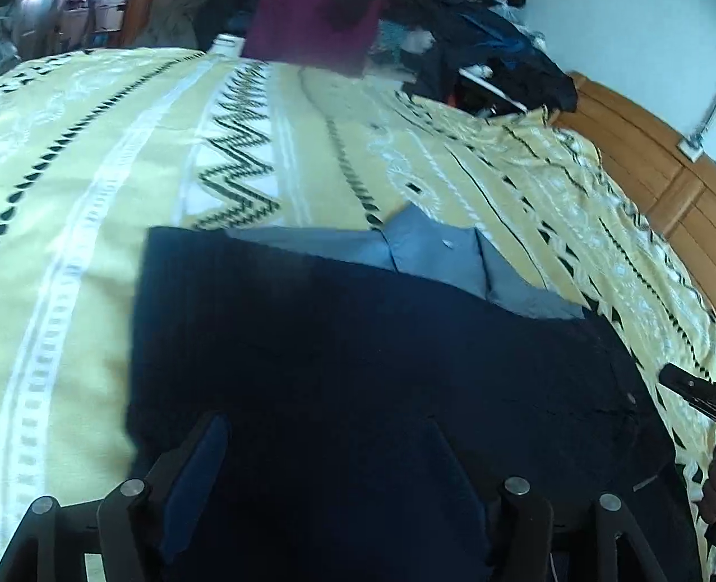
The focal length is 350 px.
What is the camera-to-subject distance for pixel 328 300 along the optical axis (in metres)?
0.21

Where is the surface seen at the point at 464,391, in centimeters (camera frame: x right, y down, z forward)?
(6.8, 6.1, 20.3)

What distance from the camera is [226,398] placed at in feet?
0.47

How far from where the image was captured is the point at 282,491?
0.407ft

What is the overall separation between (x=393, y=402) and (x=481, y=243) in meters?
0.25

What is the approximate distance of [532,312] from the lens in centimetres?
31.8

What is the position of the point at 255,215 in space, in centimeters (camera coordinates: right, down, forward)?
(-7.9, -6.0, 25.7)

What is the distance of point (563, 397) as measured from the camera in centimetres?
23.7

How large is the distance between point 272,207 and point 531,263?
341 millimetres

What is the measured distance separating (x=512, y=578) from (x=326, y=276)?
19.8cm

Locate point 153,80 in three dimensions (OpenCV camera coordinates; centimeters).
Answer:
(-34.0, -38.4, 44.3)

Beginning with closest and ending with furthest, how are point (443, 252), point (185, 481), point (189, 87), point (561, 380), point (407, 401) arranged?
1. point (185, 481)
2. point (407, 401)
3. point (561, 380)
4. point (443, 252)
5. point (189, 87)

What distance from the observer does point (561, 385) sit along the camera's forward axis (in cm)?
24.7

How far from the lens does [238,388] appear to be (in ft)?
0.49

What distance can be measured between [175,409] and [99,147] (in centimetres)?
29.5

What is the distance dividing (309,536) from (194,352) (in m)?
0.10

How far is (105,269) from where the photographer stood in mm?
169

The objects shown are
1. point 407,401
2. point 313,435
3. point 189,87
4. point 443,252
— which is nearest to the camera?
point 313,435

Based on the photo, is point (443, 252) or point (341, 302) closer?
point (341, 302)

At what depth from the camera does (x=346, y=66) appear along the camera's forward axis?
112.6 cm

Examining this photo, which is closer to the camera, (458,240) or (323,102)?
(458,240)

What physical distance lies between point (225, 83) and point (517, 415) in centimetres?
65.5

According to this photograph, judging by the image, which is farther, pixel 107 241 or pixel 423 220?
pixel 423 220
